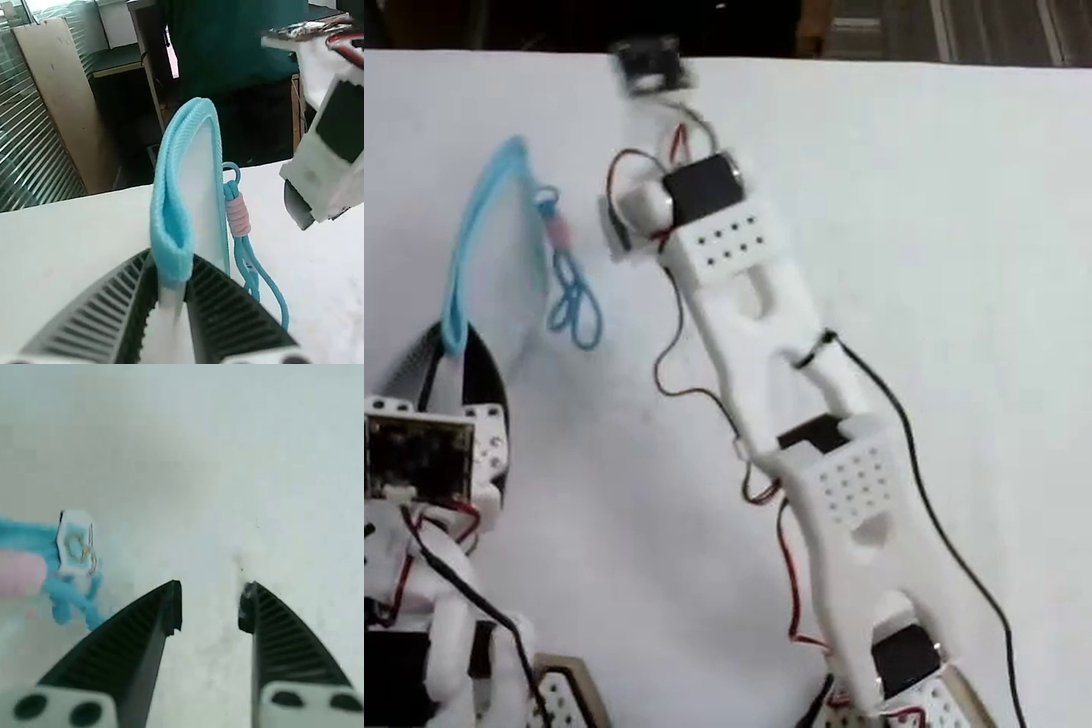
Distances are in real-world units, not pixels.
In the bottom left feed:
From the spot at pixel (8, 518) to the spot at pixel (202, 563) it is 14.2 centimetres.
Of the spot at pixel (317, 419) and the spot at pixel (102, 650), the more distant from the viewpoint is the spot at pixel (317, 419).
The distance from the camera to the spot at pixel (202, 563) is 22.9 centimetres.
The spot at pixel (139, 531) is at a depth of 23.6 centimetres.
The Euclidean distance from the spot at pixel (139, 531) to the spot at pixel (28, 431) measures 11.1 centimetres.
